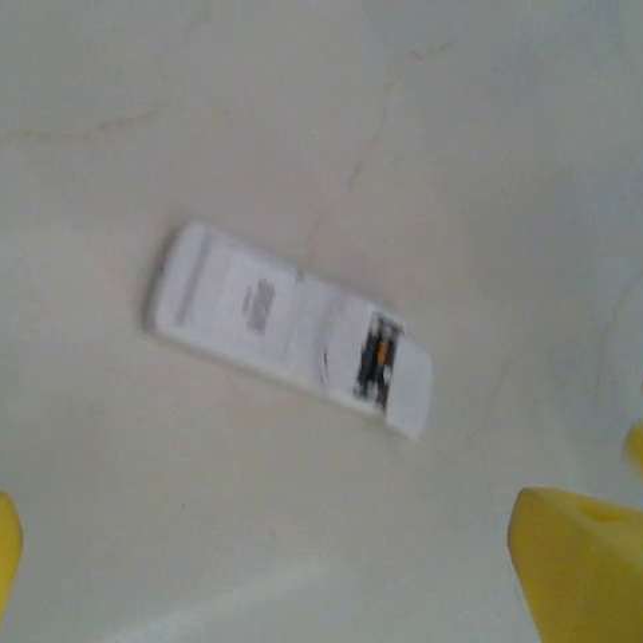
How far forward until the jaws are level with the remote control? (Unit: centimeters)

15.2

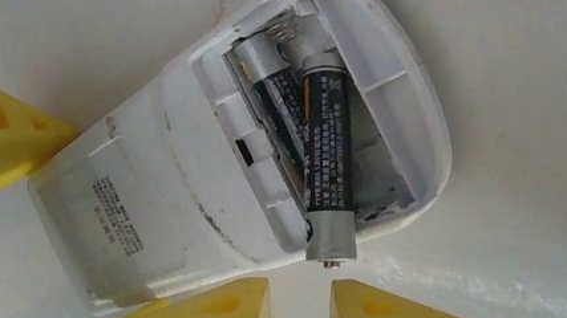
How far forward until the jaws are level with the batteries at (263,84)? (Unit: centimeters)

3.5

